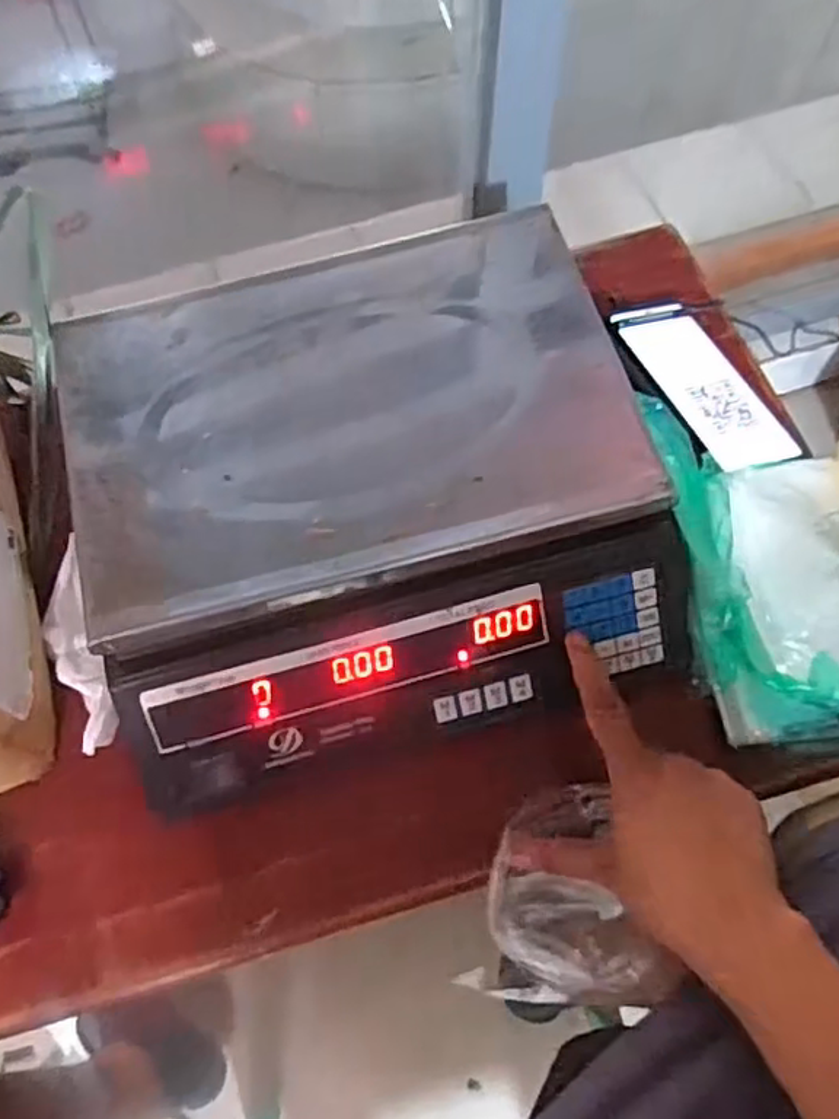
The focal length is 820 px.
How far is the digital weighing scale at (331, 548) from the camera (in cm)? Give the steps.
Edges: (81, 608), (652, 443)
Actual size ≈ 37.7 cm
Apparent size = √((652 − 81)² + (608 − 443)²) = 594 px
Depth = focal length × actual size ÷ apparent size = 820 × 37.7 ÷ 594 = 52.0 cm
